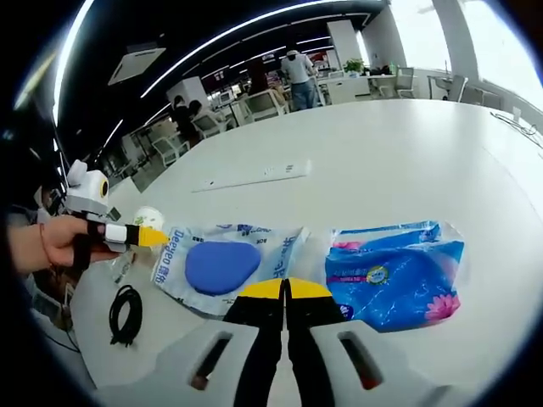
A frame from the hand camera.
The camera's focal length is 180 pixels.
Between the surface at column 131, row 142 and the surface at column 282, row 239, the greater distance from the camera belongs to the surface at column 131, row 142.
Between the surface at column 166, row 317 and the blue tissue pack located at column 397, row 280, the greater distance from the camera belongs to the surface at column 166, row 317.
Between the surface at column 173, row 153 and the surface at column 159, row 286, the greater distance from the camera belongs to the surface at column 173, row 153.
